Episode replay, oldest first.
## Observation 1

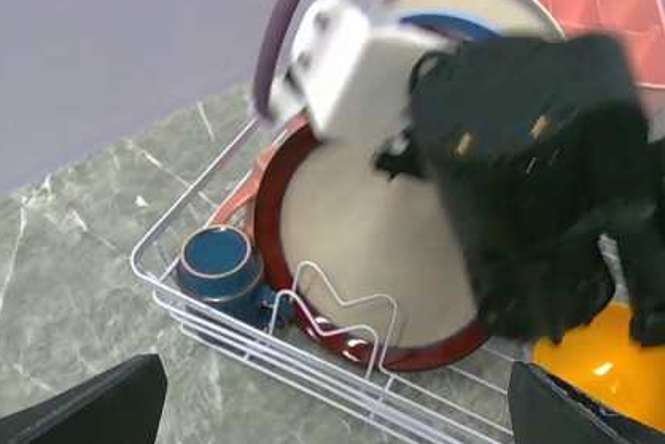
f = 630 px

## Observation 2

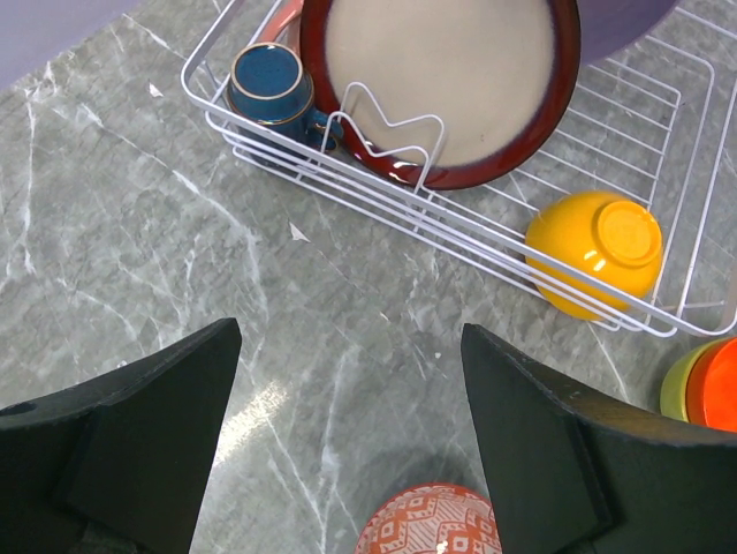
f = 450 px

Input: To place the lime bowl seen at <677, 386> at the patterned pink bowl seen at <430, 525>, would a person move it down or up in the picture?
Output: down
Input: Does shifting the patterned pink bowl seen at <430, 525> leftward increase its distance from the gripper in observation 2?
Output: no
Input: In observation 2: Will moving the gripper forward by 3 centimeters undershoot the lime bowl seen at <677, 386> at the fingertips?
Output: yes
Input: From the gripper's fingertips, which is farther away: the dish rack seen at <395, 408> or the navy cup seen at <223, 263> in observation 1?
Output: the dish rack
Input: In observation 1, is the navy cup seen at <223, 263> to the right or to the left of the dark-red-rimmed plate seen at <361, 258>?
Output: left
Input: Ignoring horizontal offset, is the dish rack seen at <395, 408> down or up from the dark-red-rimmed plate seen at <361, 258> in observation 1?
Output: down
